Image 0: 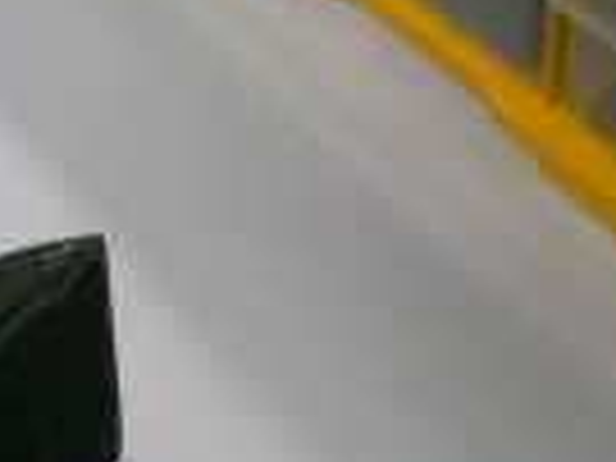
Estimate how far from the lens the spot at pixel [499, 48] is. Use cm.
The camera is 32.1 cm from the spot at pixel [499, 48].
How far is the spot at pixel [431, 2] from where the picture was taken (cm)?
Somewhere near 33.7 cm.
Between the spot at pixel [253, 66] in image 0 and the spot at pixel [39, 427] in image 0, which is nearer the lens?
Going with the spot at pixel [39, 427] in image 0.
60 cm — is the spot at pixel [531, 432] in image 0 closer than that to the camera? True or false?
True
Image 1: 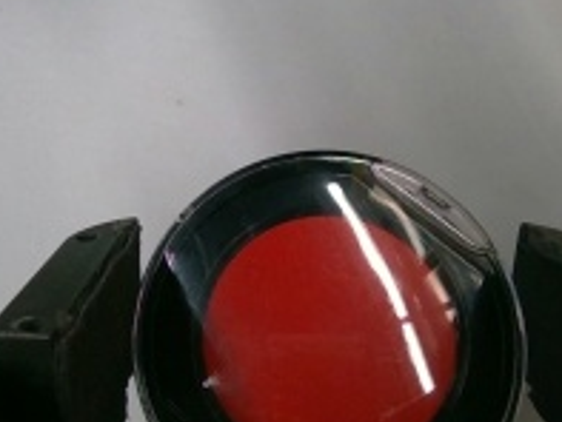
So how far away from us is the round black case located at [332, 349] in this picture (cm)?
I'd estimate 8.0 cm.
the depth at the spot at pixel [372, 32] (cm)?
Its depth is about 17.1 cm.
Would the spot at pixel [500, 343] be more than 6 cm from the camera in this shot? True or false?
True
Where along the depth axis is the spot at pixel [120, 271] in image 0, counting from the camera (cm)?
Depth: 34.3 cm.
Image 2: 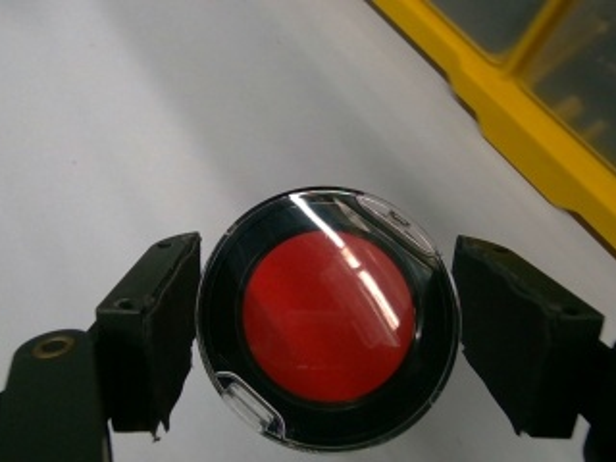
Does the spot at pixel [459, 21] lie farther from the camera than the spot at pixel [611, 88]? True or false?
True
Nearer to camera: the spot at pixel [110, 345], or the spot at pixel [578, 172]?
That would be the spot at pixel [110, 345].
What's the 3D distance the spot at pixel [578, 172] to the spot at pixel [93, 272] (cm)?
I'd say 21.6 cm.
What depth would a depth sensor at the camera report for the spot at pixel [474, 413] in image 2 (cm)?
The spot at pixel [474, 413] in image 2 sits about 17.1 cm away.
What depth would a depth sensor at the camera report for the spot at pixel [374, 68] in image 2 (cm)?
I'd say 22.5 cm.
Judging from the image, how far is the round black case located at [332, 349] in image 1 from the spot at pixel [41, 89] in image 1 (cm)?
Roughly 12.1 cm in a straight line.
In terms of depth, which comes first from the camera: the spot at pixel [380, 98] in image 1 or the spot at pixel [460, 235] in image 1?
It looks like the spot at pixel [460, 235] in image 1 is nearer.
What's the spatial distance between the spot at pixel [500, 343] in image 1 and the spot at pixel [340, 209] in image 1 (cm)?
It comes to 2.7 cm.
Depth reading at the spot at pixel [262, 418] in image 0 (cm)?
I'd estimate 31.0 cm.
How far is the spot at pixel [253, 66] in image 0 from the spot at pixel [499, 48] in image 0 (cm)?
Estimated: 9.8 cm.
